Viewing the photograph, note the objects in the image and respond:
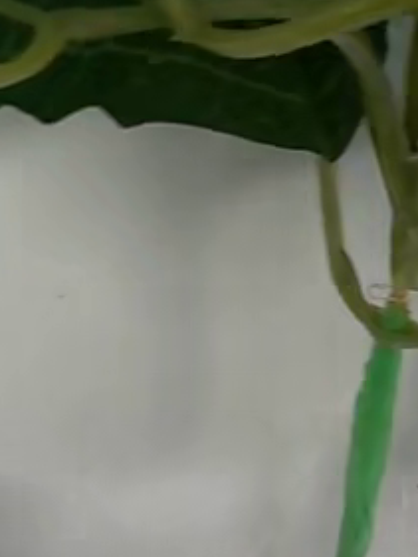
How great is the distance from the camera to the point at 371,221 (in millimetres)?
105

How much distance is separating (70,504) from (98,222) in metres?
0.043

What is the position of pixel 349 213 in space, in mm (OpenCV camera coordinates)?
(19, -9, 104)

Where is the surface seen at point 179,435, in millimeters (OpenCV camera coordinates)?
(-4, 22, 115)

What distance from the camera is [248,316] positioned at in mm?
109

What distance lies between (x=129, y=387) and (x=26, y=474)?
0.066 ft

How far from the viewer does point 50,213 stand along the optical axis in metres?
0.103

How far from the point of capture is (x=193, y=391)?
11.3 centimetres

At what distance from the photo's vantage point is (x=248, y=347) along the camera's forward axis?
111mm

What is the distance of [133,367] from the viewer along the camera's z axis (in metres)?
0.111

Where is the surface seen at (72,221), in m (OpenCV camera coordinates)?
(-0.018, -0.008, 0.104)

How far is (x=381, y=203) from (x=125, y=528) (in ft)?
0.199

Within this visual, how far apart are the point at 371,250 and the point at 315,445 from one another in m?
0.030

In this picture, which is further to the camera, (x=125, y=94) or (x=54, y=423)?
(x=54, y=423)

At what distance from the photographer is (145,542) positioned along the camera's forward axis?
12.2 centimetres

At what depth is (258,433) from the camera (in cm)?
11.6

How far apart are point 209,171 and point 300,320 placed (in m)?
0.025

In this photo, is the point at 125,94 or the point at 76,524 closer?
the point at 125,94

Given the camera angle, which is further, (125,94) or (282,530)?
(282,530)

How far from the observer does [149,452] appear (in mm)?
116

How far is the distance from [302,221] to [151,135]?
0.91 inches
